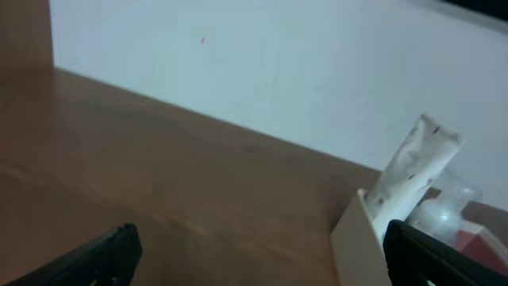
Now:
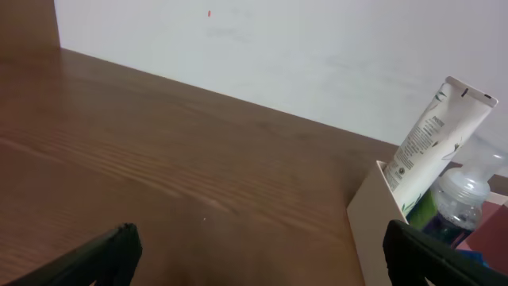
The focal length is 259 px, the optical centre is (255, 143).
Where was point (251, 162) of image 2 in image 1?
[238, 187]
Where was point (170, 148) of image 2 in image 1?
[158, 172]
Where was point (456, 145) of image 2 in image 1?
[430, 179]
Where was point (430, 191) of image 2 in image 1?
[408, 221]
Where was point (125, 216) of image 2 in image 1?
hidden
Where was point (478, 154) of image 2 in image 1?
[450, 187]
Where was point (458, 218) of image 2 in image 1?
hidden
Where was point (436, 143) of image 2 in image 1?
[411, 176]
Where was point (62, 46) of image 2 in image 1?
[55, 64]
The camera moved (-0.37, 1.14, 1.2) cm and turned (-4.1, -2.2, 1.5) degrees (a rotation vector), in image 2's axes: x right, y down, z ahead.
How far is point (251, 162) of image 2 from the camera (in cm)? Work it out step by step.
In image 1: (238, 187)
Lens distortion: small
Without the rotation = (238, 187) rotated by (4.1, 2.2, -1.5) degrees = (249, 168)
Disparity in y = 168 - 162 = 6 px, too small to triangulate
Depth ~ 41.9 cm
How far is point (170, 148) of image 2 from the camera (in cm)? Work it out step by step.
In image 1: (158, 172)
Lens distortion: small
Without the rotation = (158, 172) rotated by (4.1, 2.2, -1.5) degrees = (170, 155)
Disparity in y = 155 - 148 = 7 px, too small to triangulate
Depth ~ 39.7 cm
